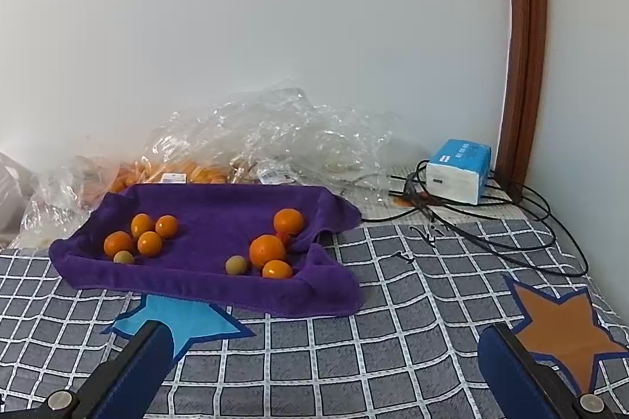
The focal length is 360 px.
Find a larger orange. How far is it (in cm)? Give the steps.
Position in the image: (265, 249)
Edges: (249, 255), (283, 243)
Size in the image = sqrt((283 - 249)^2 + (255 - 243)^2) = 36 px
Real size ≈ 4.0 cm
Distance from the camera = focal length * real size / size in the image = 360 * 4.0 / 36 = 40.0 cm
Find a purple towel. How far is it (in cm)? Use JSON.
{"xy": [220, 217], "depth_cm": 51.3}
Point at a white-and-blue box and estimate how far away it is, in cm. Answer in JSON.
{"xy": [456, 173], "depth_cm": 52.7}
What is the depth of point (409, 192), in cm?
56.7
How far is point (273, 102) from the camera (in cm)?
60.5
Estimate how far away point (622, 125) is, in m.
0.35
